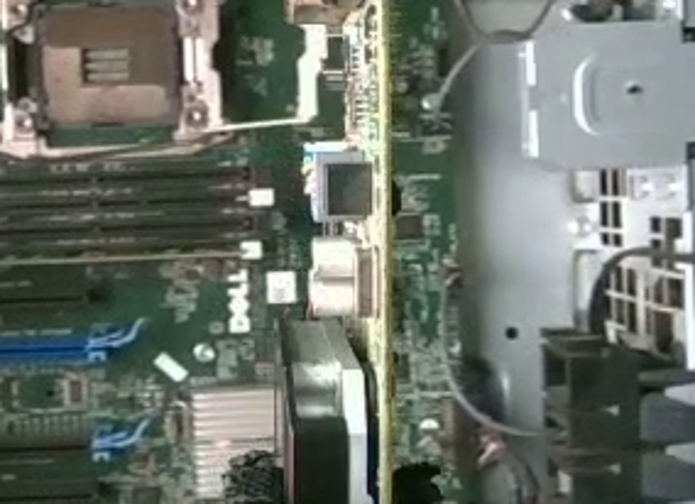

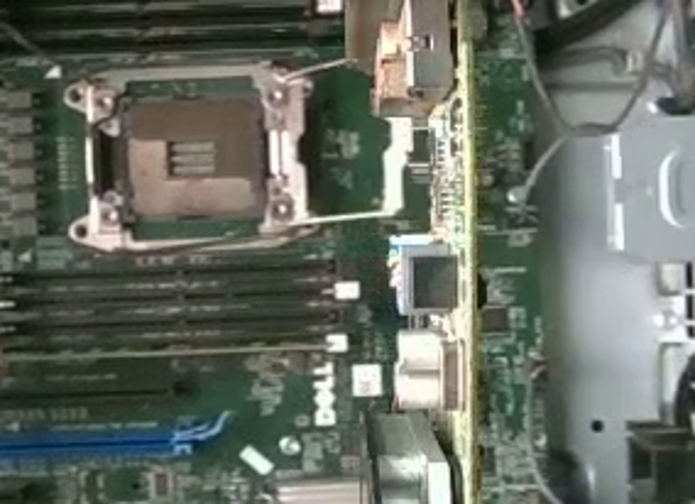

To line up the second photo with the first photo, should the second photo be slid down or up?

up

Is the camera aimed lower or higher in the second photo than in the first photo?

higher

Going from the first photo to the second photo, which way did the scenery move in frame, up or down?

down

